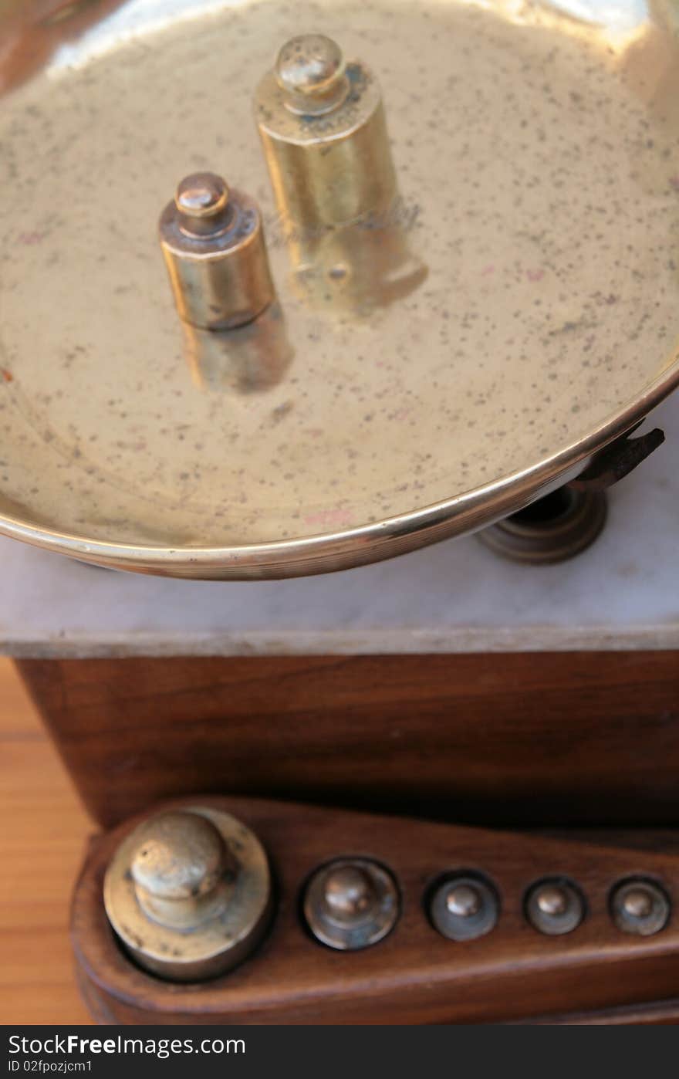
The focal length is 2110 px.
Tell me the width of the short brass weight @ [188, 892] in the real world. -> 35 millimetres.
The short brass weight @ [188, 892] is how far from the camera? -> 433 millimetres.
